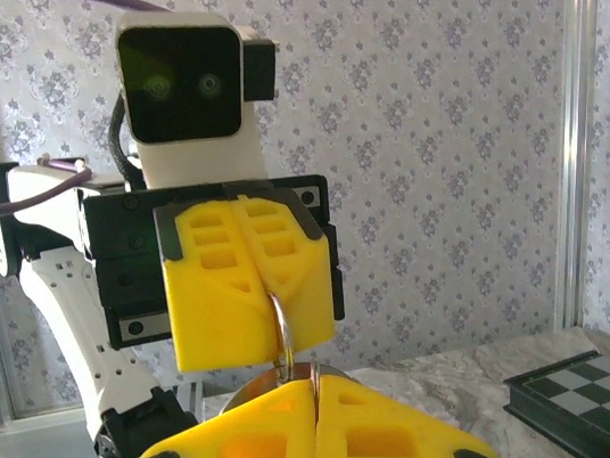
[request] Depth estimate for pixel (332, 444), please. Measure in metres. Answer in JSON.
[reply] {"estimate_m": 0.065}
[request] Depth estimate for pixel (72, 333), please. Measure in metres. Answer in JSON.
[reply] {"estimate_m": 0.425}
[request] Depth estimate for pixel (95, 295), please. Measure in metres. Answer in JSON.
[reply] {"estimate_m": 0.461}
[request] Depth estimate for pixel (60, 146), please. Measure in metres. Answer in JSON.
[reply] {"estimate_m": 0.649}
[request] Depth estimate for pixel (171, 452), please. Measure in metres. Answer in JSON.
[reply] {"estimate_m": 0.065}
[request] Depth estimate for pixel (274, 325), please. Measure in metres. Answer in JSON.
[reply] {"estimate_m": 0.113}
